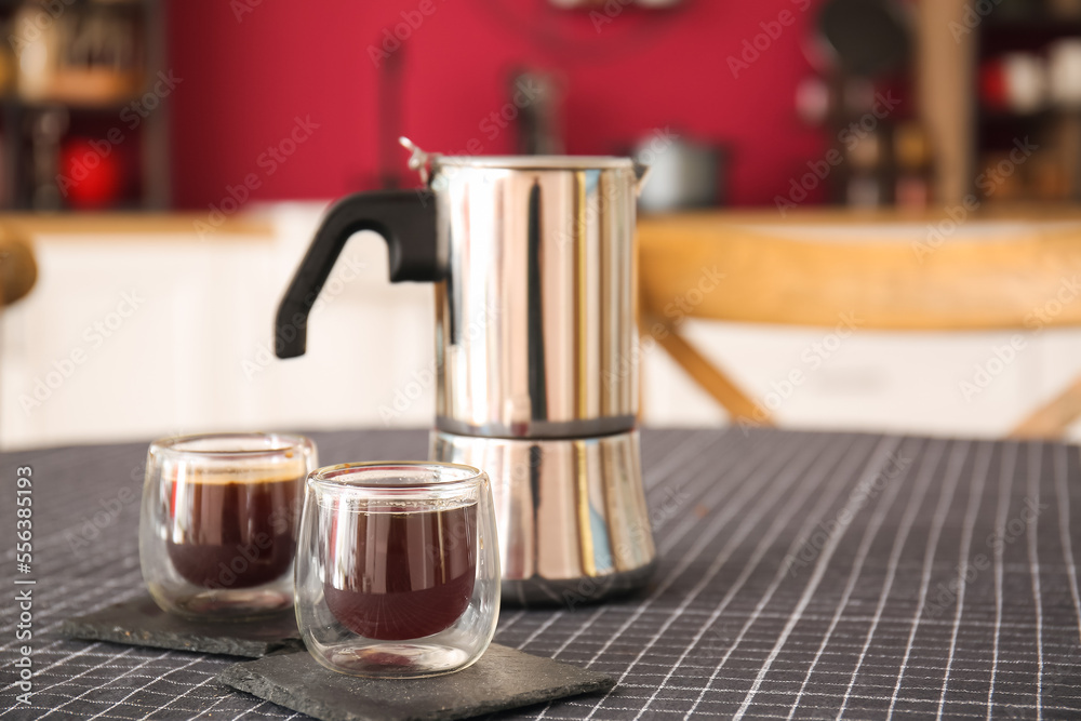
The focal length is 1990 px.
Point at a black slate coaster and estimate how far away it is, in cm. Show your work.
Location: (182, 630)
Edge pixels: (65, 622), (303, 643)
Apparent size = √((303 - 65)² + (643 - 622)²) = 239 px
Real size ≈ 9.0 cm
Depth = focal length × real size / apparent size = 1990 × 9.0 / 239 = 74.9 cm
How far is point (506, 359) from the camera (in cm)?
81.6
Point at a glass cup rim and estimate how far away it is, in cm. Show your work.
Location: (369, 467)
Edge pixels: (308, 476), (485, 476)
Apparent size = 485 - 308 = 177 px
Real size ≈ 6.3 cm
Depth = focal length × real size / apparent size = 1990 × 6.3 / 177 = 70.8 cm
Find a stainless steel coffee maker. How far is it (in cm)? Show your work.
Location: (524, 349)
Edge pixels: (456, 158), (605, 596)
Apparent size = √((605 - 456)² + (596 - 158)²) = 463 px
Real size ≈ 19.1 cm
Depth = focal length × real size / apparent size = 1990 × 19.1 / 463 = 82.1 cm
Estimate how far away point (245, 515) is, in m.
0.77
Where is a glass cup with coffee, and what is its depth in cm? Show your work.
Location: (397, 568)
Edge pixels: (390, 676), (405, 462)
Apparent size = √((405 - 390)² + (676 - 462)²) = 215 px
Real size ≈ 7.5 cm
Depth = focal length × real size / apparent size = 1990 × 7.5 / 215 = 69.4 cm
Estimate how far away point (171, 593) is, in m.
0.77
